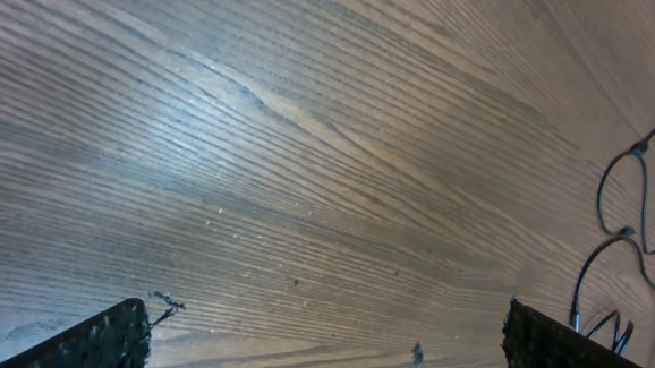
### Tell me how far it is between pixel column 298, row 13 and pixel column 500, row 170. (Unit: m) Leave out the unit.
0.260

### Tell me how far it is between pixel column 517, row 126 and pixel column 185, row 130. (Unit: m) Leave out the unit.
0.332

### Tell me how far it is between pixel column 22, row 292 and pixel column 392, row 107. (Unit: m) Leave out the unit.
0.264

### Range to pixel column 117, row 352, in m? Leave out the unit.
0.081

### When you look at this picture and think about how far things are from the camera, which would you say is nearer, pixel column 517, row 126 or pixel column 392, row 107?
pixel column 392, row 107

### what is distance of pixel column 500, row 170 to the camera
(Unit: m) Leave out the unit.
0.381

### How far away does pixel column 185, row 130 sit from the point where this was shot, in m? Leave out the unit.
0.219

